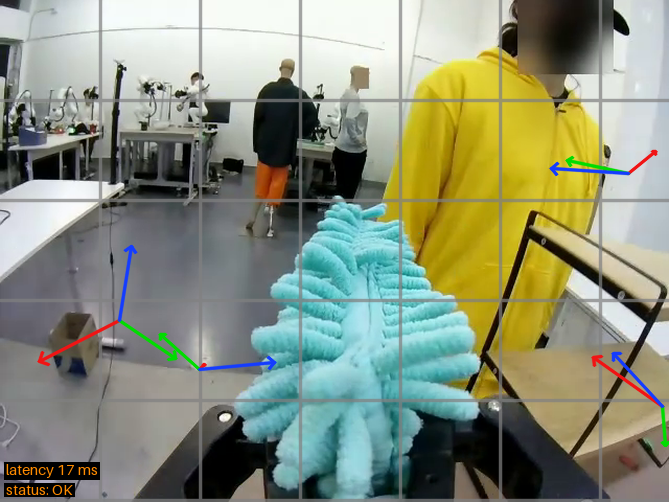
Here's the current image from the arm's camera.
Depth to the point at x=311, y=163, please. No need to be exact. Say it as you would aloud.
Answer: four hundred seventy centimetres
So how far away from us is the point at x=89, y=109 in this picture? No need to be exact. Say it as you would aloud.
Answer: four hundred sixty-seven centimetres
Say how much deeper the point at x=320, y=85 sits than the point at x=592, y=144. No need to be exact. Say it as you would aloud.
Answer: four hundred sixty-three centimetres
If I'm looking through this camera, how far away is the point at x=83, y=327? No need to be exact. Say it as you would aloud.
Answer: one hundred sixty-seven centimetres
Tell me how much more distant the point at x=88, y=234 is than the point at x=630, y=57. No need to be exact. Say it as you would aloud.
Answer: one hundred sixty-six centimetres
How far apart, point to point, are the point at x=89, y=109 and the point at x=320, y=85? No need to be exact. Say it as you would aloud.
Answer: three hundred sixty-three centimetres
